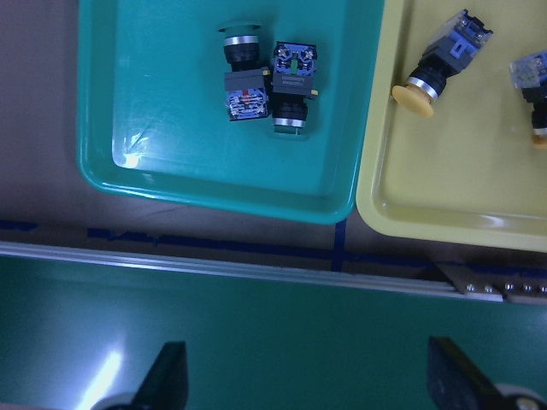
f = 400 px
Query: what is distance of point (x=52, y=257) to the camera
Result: 13 in, roughly.
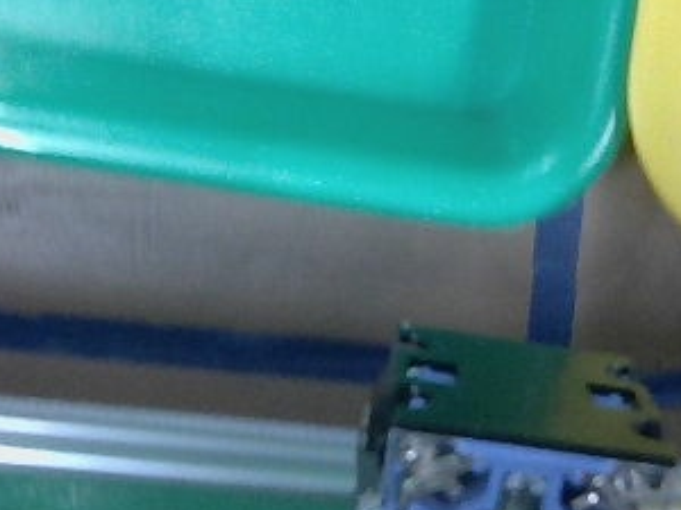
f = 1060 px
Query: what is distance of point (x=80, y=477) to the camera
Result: 9 in, roughly.
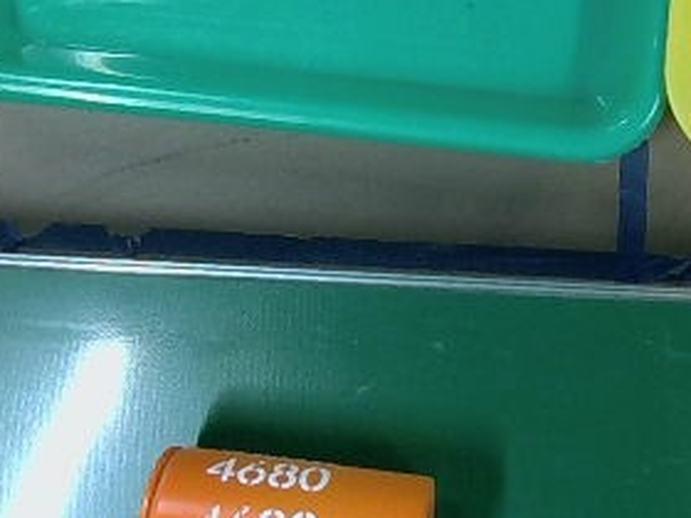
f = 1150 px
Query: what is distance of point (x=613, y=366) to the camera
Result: 13 in, roughly.
